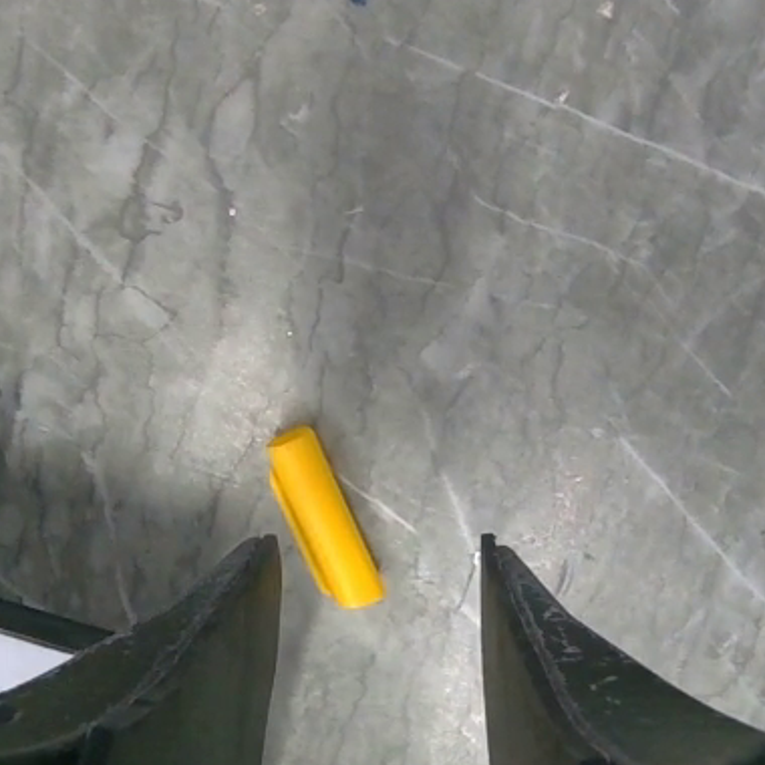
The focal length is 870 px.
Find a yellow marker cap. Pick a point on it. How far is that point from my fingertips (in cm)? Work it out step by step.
Where the fingertips would meet: pixel (380, 560), depth ≈ 14.9 cm
Yellow marker cap: pixel (302, 478), depth ≈ 19.0 cm
Ahead = object depth − fingertip depth = 19.0 − 14.9 = 4.1 cm
Right of the fingertips ≈ -1.9 cm
Down from the fingertips ≈ -1.3 cm
Total distance = √(ahead² + right² + down²) = √(4.1² + (-1.9)² + (-1.3)²) = 4.7 cm
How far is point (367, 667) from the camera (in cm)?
21.3
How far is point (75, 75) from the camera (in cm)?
17.1
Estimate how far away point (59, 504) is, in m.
0.20
